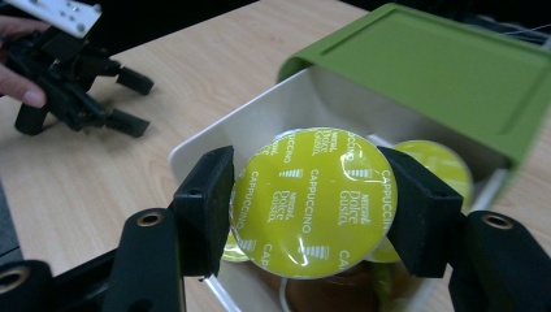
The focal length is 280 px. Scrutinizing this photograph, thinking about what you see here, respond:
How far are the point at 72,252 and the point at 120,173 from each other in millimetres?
85

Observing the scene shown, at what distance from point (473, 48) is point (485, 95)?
0.059 meters

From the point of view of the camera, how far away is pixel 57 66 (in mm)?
276

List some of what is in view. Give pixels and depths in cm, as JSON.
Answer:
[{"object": "yellow-green Dolce Gusto cappuccino capsule", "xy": [311, 199], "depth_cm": 8.0}]

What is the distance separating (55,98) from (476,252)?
1.110ft

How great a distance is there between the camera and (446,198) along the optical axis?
2.59 inches

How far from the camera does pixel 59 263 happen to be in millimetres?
232

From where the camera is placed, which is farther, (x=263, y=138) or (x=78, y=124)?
(x=78, y=124)

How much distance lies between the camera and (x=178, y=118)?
34.5 cm

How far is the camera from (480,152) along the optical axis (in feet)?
0.492

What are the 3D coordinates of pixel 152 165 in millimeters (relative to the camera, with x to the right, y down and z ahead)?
(-129, 11, 297)

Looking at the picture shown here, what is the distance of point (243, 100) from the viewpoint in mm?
363

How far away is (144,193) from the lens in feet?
0.904

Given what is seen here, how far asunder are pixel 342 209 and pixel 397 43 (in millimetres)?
177

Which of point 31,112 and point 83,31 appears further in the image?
point 31,112

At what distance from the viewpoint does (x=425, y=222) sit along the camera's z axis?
0.223ft

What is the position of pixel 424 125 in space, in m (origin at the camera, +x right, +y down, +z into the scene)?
(0.092, -0.019, 0.174)
